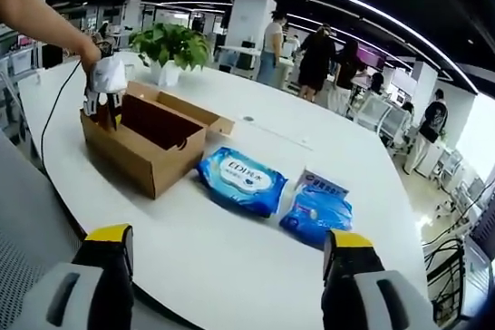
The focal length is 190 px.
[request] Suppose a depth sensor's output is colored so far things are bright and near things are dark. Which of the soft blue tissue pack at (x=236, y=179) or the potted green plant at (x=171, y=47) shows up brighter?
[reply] The potted green plant.
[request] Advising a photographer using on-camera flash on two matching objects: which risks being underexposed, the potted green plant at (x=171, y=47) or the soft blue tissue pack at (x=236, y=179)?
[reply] The potted green plant.
